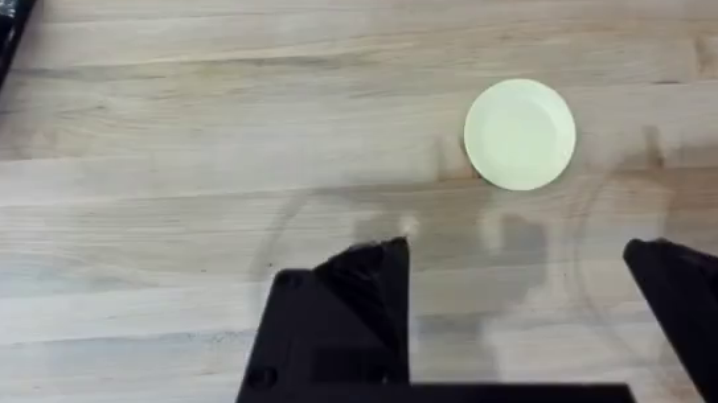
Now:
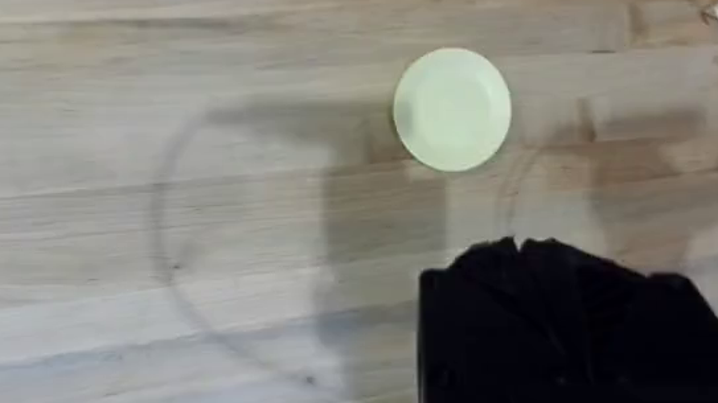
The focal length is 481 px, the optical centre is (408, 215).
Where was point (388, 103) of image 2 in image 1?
[459, 128]
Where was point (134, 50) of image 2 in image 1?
[252, 83]
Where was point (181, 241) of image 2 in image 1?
[275, 242]
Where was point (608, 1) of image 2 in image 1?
[674, 36]
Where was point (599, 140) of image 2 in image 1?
[669, 167]
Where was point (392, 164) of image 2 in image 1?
[461, 182]
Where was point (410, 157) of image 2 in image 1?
[479, 177]
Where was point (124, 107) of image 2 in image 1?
[241, 128]
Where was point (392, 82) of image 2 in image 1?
[463, 109]
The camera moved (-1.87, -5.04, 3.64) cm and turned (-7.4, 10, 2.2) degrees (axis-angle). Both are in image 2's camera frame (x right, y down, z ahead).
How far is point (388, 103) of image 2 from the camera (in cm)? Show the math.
In image 1: (459, 128)
Lens distortion: small
Corrected for the turn = (459, 128) rotated by (7.4, -10, -2.2) degrees = (370, 62)
Shift in y = 62 - 103 = -41 px
Pixels from centre = 62 - 215 = -153 px
Depth = (focal length * move down - pixels from centre * move ahead) / shift = (481 * (-5.04) - (-153) * 3.64) / (-41) = (-2424.24 - (-556.92)) / (-41) = -1867.32 / (-41) = 45.5 cm
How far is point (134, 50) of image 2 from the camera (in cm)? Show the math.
In image 1: (252, 83)
Lens distortion: small
Corrected for the turn = (252, 83) rotated by (7.4, -10, -2.2) degrees = (135, 8)
Shift in y = 8 - 50 = -42 px
Pixels from centre = 8 - 215 = -207 px
Depth = (focal length * move down - pixels from centre * move ahead) / shift = (481 * (-5.04) - (-207) * 3.64) / (-42) = (-2424.24 - (-753.48)) / (-42) = -1670.76 / (-42) = 39.8 cm
